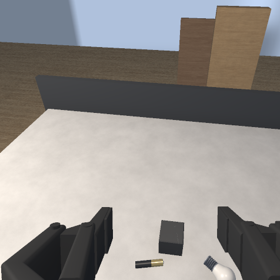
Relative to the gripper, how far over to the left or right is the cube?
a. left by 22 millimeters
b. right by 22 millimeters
b
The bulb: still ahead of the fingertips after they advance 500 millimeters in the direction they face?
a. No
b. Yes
a
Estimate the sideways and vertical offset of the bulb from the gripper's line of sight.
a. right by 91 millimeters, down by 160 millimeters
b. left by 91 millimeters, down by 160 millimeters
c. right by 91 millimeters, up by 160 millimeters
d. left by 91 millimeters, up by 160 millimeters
a
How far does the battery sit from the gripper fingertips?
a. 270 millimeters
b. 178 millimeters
a
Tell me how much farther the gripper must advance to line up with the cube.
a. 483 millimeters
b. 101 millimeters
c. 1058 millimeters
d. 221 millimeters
d
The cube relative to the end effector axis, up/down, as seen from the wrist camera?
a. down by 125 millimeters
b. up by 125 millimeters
a
